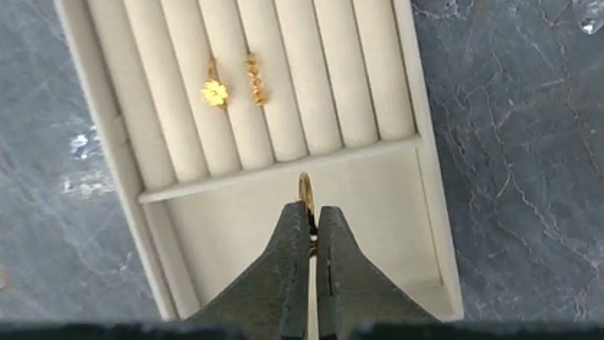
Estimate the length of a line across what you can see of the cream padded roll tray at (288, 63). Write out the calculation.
True size ~ 13.5 cm
Endpoints: (88, 99), (416, 41)
Size in the image = sqrt((416 - 88)**2 + (99 - 41)**2) = 333 px
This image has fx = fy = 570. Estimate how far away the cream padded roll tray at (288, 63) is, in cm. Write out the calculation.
Distance = focal length * true size / size in the image = 570 * 13.5 / 333 = 23.1 cm
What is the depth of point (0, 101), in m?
0.255
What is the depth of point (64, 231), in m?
0.272
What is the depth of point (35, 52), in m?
0.249
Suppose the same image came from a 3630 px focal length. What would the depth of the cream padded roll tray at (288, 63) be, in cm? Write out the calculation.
Distance = focal length * true size / size in the image = 3630 * 13.5 / 333 = 147.2 cm
